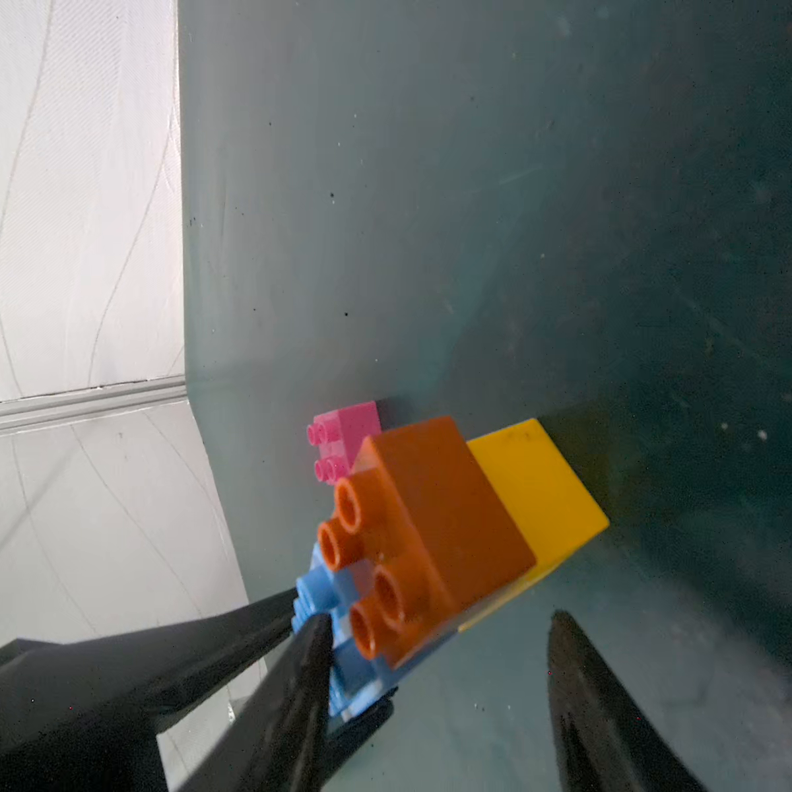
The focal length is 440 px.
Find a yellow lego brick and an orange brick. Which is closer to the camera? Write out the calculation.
Yellow lego brick: pixel (557, 515), depth ≈ 10.5 cm
Orange brick: pixel (420, 515), depth ≈ 8.1 cm
Compare the depths: 8.1 < 10.5
Closer: orange brick
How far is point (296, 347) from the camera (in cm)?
27.6
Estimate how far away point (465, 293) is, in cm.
14.0
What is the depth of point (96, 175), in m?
0.510
